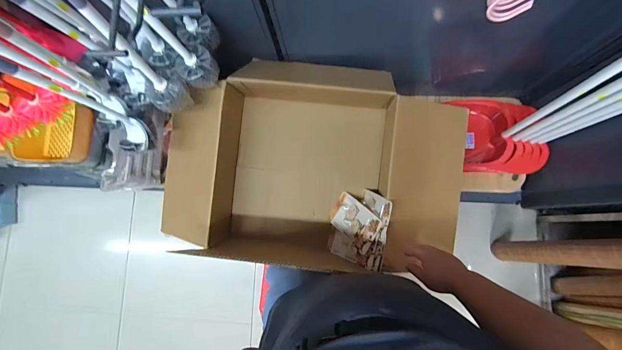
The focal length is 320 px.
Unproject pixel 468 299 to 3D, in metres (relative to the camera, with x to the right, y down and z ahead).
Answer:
(0.256, 0.202, 0.512)

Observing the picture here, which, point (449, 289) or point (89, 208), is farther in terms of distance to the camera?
point (89, 208)

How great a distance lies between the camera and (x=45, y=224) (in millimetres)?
1632

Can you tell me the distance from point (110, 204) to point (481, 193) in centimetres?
196.5

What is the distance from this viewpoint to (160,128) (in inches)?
44.61

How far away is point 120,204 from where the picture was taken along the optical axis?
6.262 ft

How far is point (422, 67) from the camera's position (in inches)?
46.98

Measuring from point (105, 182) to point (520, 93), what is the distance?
4.956 ft

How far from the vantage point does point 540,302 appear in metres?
1.252

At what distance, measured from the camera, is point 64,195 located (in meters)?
1.679

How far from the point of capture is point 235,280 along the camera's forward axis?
1.780 metres

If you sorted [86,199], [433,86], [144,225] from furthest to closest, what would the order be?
[86,199] > [144,225] > [433,86]

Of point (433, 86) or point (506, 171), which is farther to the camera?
point (433, 86)

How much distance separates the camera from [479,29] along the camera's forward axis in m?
1.051

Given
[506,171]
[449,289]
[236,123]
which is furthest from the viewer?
[506,171]

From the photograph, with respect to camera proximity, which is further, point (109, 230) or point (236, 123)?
point (109, 230)

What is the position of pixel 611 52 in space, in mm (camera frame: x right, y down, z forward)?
(786, -319, 824)

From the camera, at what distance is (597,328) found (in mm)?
1104

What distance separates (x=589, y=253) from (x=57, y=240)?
2.292 metres

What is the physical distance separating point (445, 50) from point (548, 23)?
31.6cm

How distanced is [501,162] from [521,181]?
0.384 feet

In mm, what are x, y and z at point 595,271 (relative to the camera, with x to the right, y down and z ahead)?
(952, 321, 1054)

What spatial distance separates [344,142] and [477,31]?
0.603 m
